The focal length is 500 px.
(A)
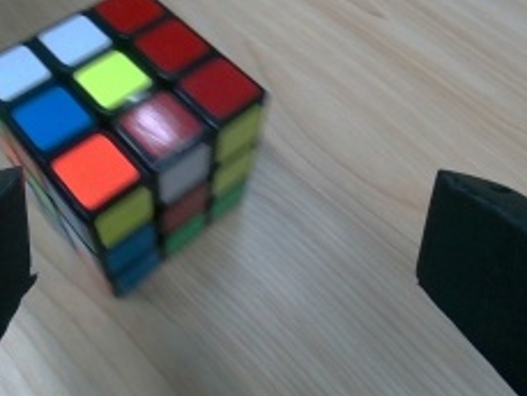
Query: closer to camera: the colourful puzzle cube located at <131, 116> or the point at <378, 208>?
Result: The colourful puzzle cube located at <131, 116>.
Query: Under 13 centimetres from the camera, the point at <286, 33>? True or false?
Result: False.
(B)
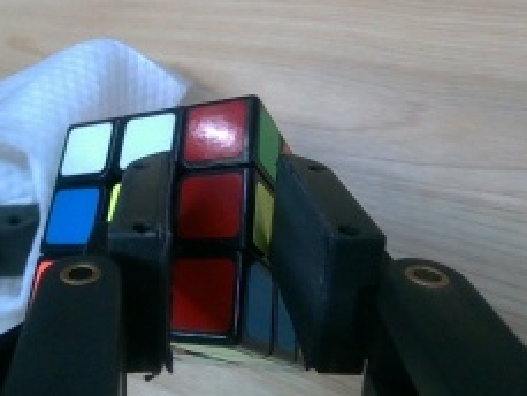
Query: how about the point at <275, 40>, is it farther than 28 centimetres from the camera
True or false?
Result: False.
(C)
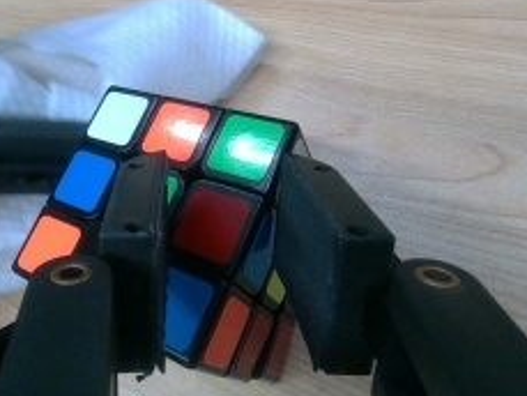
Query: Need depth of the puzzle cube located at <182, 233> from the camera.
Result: Approximately 9.3 centimetres.
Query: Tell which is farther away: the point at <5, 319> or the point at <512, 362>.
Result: The point at <5, 319>.
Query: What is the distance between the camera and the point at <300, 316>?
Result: Approximately 8.9 centimetres.
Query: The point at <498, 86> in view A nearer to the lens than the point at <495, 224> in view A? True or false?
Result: False.
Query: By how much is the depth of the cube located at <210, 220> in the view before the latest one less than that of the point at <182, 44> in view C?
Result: 8.1 centimetres.
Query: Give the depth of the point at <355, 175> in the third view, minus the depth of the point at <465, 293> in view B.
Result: 9.1 centimetres.
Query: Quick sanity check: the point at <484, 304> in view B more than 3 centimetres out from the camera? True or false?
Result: True.
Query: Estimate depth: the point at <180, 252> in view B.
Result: Approximately 8.9 centimetres.
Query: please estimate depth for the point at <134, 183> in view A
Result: Approximately 10.7 centimetres.
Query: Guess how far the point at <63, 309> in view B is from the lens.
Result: Approximately 5.9 centimetres.
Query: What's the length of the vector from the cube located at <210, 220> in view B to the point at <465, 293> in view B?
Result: Approximately 4.1 centimetres.
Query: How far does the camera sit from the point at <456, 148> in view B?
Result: Approximately 15.5 centimetres.
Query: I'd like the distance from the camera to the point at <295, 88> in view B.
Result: Approximately 18.0 centimetres.
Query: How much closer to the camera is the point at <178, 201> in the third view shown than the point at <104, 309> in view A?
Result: 5.3 centimetres.
